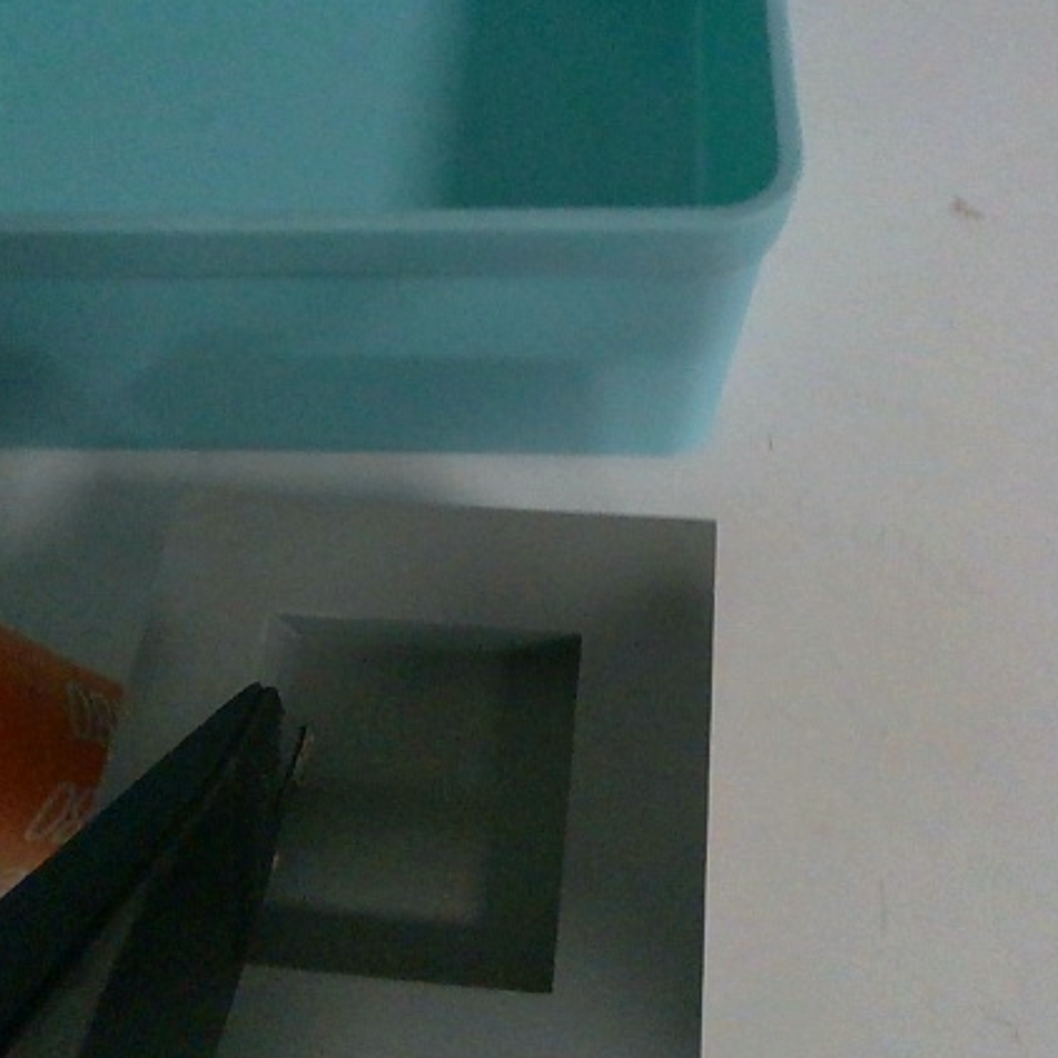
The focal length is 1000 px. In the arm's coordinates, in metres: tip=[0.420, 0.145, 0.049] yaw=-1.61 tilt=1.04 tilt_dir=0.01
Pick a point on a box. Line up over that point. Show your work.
Box: pixel (244, 151)
Where the gripper would land: (644, 784)
Gap right in the picture ≈ -0.116 m
Gap up in the picture ≈ 0.204 m
Picture right, in the arm's axes = (cos(yaw), sin(yaw)) = (cos(-1.61), sin(-1.61)) = (-0.039, -0.999)
Picture up, in the arm's axes = (-sin(yaw), cos(yaw)) = (0.999, -0.039)
Move = gap right × picture right + gap up × picture up = -0.116 × (-0.039, -0.999) + 0.204 × (0.999, -0.039) = (0.208, 0.108) m
Target = tip + move = (0.420, 0.145) + (0.208, 0.108) = (0.628, 0.253) m
Distance to move = √(0.208² + 0.108²) = 0.234 m
Already lined up (within 0.02 m)? 0.234 ≥ 0.02, so no
